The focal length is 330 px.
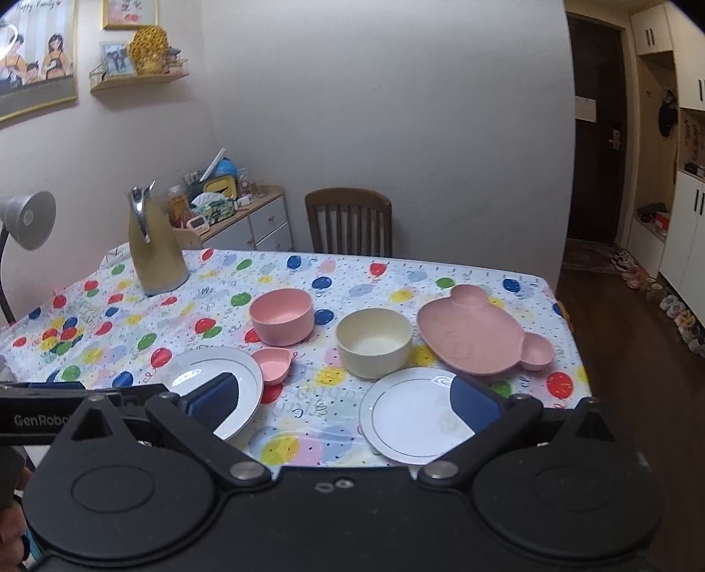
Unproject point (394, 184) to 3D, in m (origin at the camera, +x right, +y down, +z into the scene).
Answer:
(0.201, -0.482, 1.303)

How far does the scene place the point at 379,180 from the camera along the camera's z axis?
1.32 metres

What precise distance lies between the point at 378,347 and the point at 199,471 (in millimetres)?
463

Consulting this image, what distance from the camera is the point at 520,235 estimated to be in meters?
1.23

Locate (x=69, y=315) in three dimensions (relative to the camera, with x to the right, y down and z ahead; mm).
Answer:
(-736, 42, 645)

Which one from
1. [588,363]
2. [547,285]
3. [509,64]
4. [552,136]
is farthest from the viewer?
[588,363]

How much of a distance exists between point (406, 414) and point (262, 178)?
1.39 metres

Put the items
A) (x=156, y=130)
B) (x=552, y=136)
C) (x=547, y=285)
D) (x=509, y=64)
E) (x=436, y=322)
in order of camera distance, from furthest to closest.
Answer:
1. (x=156, y=130)
2. (x=552, y=136)
3. (x=509, y=64)
4. (x=547, y=285)
5. (x=436, y=322)

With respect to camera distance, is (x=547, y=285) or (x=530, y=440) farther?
(x=547, y=285)

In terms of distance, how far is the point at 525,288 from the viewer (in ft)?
2.00

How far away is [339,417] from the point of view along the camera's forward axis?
400 millimetres

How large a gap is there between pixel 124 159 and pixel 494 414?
1.37m

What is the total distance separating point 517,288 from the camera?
608mm

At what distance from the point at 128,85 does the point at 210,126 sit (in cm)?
53.6

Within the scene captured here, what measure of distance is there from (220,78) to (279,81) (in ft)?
1.10

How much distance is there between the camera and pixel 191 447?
6.0cm

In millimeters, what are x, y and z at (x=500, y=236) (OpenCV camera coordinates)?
(652, -269, 1262)

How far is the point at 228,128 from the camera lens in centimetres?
137.2

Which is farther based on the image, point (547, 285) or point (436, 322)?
point (547, 285)

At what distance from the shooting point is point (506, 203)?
3.886 feet

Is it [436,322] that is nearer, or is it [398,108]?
[436,322]

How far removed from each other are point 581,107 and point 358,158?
2249 mm

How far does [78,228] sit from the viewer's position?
0.83m
